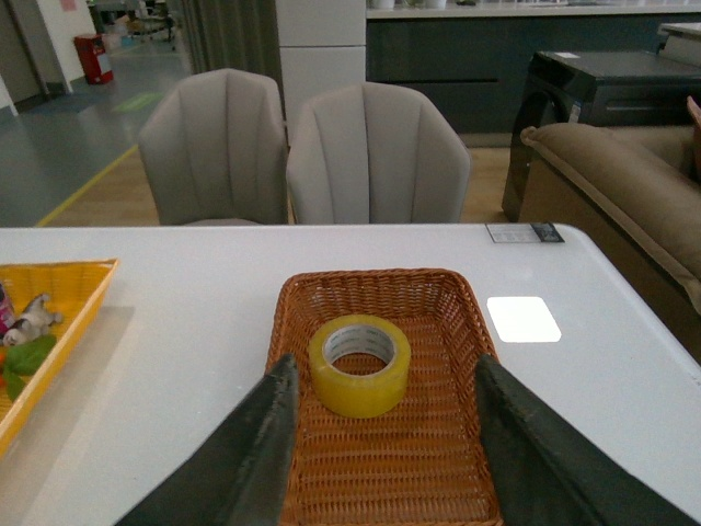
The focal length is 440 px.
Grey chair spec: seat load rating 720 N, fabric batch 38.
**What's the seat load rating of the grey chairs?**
The seat load rating is 720 N.

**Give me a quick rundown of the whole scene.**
A white table holds a brown woven basket with a roll of yellowish tape in it, and a yellow basket of mixed items is partly visible at the left edge. Two light grey chairs stand at the far side, with a brown sofa on the right and cabinets behind. Dark gripper fingers reach in from the bottom of the frame.

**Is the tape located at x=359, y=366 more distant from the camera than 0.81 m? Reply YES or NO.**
NO

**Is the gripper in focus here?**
No, the dark gripper fingers at the bottom look blurry, while the table area is fairly sharp.

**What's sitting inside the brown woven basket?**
A roll of yellowish tape is in the brown woven basket.

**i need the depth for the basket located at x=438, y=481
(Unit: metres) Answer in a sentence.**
By my estimate, the basket located at x=438, y=481 is 0.409 m from the camera.

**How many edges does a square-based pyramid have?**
A square-based pyramid has 8 edges.

